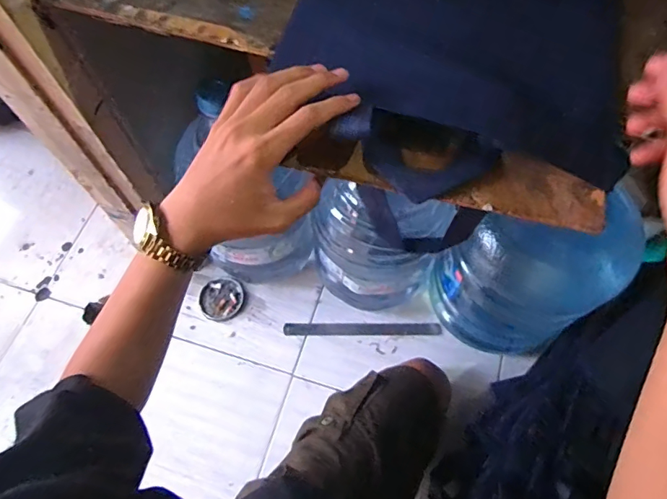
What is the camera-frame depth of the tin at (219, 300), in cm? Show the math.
Edges: (198, 299), (246, 299)
Real size across the view ≈ 10.4 cm
Size in the image = 246 - 198 = 48 px
Focal length ≈ 450 px
Depth = focal length × real size / size in the image = 450 × 10.4 / 48 = 97.5 cm
